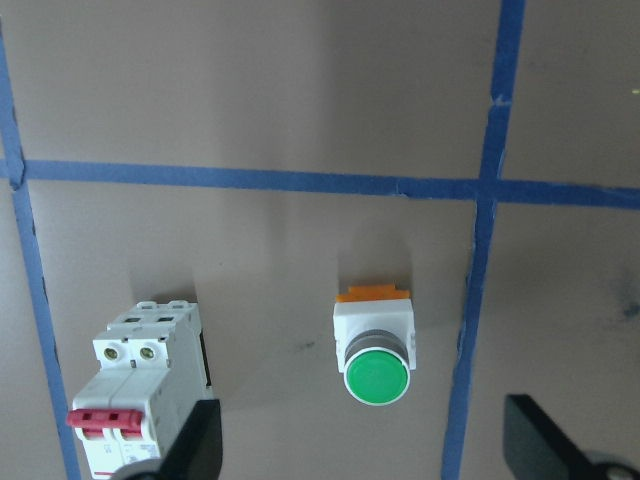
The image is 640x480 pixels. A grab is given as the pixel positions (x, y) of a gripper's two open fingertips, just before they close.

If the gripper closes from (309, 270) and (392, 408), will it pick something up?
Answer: Yes

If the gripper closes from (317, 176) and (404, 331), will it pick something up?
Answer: No

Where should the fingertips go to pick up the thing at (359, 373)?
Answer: [[353, 403], [389, 265]]

